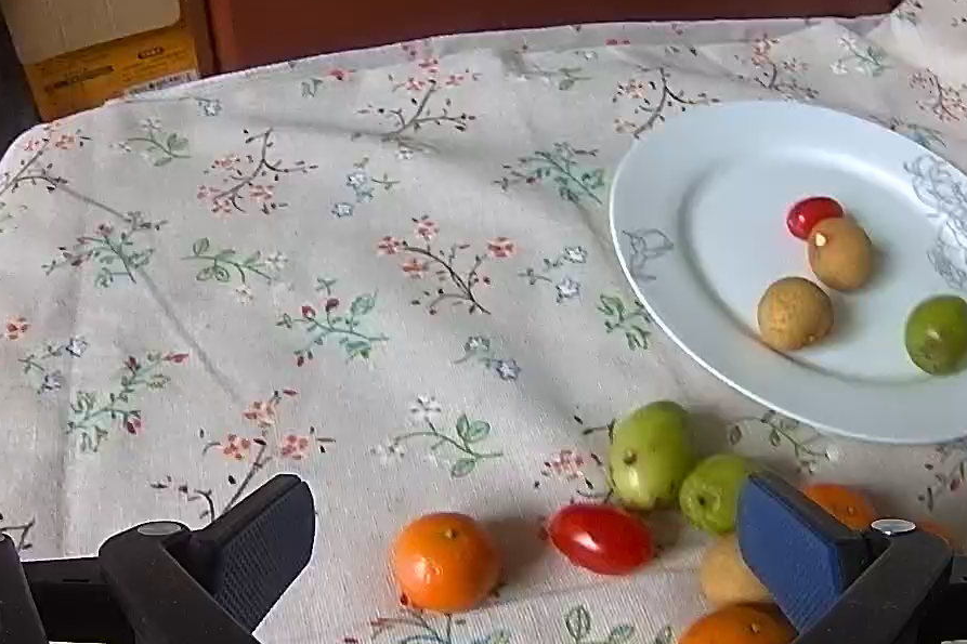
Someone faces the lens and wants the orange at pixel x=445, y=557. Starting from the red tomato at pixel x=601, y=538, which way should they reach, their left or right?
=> right
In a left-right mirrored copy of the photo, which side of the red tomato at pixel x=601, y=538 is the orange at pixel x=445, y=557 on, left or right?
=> right
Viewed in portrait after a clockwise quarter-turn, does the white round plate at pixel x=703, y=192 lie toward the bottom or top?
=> bottom
